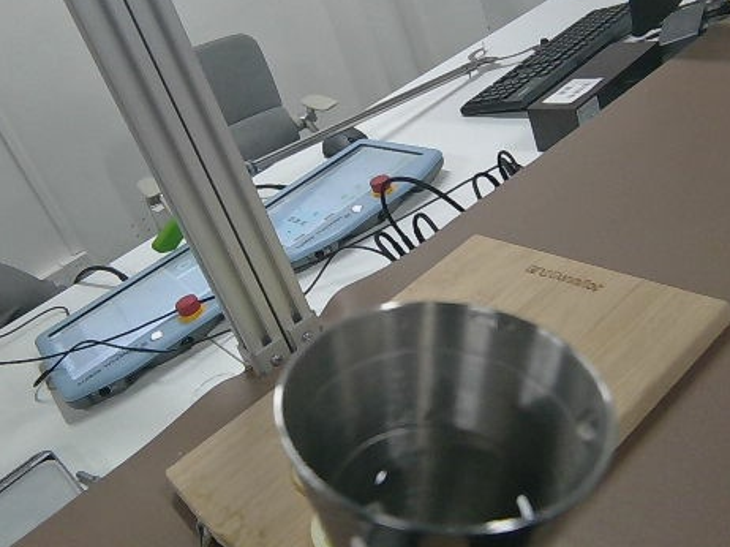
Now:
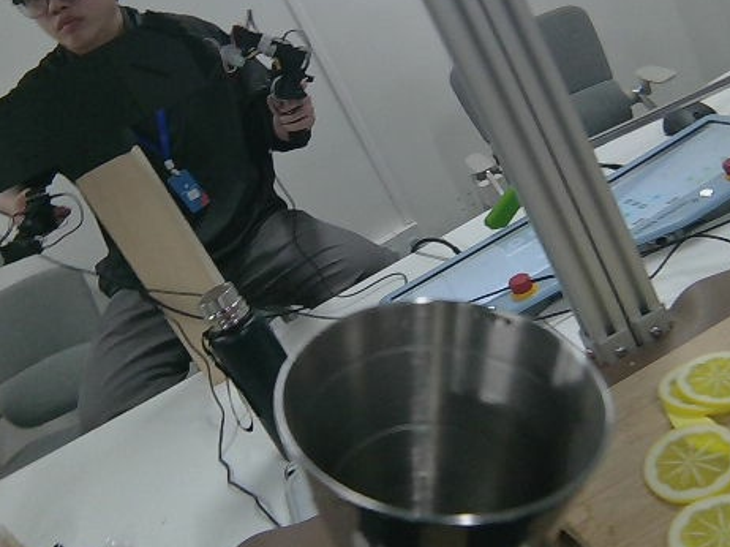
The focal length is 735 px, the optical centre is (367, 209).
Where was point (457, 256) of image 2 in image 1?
[123, 283]
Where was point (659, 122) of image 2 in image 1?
[319, 146]
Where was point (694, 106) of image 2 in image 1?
[348, 131]
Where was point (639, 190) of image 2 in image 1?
[301, 208]
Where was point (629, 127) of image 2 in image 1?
[291, 150]
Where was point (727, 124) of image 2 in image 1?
[375, 147]
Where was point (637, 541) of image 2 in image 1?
[286, 539]
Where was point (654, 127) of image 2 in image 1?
[315, 150]
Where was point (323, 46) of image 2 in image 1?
out of view
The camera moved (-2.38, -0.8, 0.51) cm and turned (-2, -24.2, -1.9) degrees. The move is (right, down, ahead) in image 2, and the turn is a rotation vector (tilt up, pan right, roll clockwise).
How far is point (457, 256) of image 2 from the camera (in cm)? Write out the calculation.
Same point in image 1: (123, 283)
Lens distortion: small
With the camera's turn undone = (123, 283) rotated by (2, 24.2, 1.9) degrees = (441, 251)
Shift in x = 441 - 457 = -16 px
Pixels from centre = 441 - 367 = 74 px
Depth = (focal length · move right - pixels from centre · move ahead) / shift = (735 · (-2.38) - 74 · 0.51) / (-16) = (-1749.3 - 37.74) / (-16) = -1787.04 / (-16) = 111.7 cm
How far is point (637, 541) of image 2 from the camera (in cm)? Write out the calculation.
Same point in image 1: (286, 539)
Lens distortion: small
With the camera's turn undone = (286, 539) rotated by (2, 24.2, 1.9) degrees = (592, 523)
Shift in x = 592 - 637 = -45 px
Pixels from centre = 592 - 367 = 225 px
Depth = (focal length · move right - pixels from centre · move ahead) / shift = (735 · (-2.38) - 225 · 0.51) / (-45) = (-1749.3 - 114.75) / (-45) = -1864.05 / (-45) = 41.4 cm
